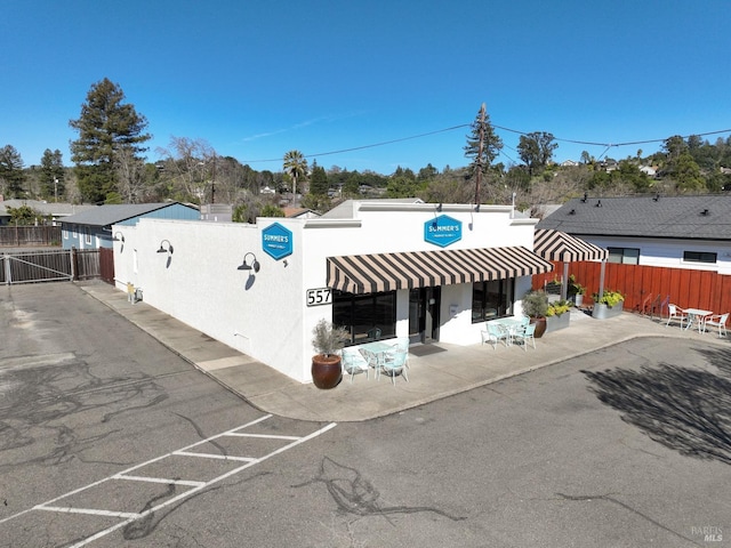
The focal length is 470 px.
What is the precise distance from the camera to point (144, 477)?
707 cm

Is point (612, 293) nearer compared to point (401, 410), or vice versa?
point (401, 410)

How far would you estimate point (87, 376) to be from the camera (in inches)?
463

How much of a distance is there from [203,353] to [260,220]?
4.48 m

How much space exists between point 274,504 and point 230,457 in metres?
1.64

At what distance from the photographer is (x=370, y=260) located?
38.8 feet

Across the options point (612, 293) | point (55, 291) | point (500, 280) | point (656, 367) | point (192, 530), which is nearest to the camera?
point (192, 530)

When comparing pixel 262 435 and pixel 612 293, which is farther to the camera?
pixel 612 293

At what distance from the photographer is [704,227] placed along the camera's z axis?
20.8 meters

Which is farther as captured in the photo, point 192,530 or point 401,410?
point 401,410

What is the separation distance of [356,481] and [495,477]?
6.92ft

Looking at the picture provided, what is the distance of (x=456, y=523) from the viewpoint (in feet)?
19.8

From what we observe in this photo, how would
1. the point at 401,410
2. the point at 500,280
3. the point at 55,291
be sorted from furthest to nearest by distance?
the point at 55,291, the point at 500,280, the point at 401,410

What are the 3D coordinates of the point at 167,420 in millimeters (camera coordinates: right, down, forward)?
(-3892, 2883, 9172)

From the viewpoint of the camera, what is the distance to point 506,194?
56.0m

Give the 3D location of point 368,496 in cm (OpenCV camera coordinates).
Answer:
(4, 316, 665)

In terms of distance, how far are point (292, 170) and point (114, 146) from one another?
26320mm

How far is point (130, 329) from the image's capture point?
55.3 ft

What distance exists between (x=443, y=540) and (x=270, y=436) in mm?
3862

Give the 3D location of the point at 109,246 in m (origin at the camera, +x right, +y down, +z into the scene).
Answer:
(-15.83, -1.73, 28.83)

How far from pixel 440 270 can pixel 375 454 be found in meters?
5.86

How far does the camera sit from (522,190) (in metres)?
67.1

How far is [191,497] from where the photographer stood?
6574mm
